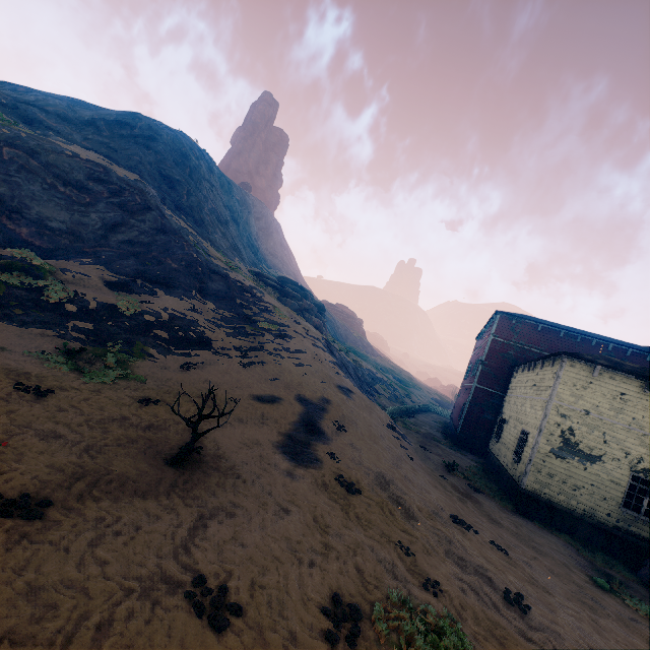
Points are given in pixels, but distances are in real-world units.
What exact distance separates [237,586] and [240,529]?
4.19 feet

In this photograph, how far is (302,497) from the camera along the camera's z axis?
8062 millimetres

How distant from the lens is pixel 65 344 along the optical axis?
38.4 ft

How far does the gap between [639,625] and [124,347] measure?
1850cm

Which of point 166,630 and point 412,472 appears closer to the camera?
point 166,630

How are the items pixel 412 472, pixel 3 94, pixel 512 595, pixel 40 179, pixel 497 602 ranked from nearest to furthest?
pixel 497 602 < pixel 512 595 < pixel 412 472 < pixel 40 179 < pixel 3 94

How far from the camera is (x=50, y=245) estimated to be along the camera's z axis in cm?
1897

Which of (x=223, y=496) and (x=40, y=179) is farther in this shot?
(x=40, y=179)

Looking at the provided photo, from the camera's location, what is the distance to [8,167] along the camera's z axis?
61.8ft

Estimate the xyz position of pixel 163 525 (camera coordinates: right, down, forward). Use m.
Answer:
(-2.67, 3.30, 5.35)

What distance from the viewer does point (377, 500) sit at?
9383 millimetres

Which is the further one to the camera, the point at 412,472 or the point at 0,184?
the point at 0,184

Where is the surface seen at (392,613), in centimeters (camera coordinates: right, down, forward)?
(107, 460, 517)

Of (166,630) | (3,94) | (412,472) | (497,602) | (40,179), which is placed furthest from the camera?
(3,94)

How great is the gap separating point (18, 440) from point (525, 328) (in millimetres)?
28679

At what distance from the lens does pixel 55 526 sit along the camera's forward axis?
4.59 meters

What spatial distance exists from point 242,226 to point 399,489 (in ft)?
180

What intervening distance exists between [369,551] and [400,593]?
1.23 meters

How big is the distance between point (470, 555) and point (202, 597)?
709 centimetres

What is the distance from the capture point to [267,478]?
829 cm

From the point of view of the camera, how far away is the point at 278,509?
23.3 feet

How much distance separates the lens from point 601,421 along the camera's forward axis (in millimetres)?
13523

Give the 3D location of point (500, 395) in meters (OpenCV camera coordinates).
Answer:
(13.44, 5.42, 24.94)
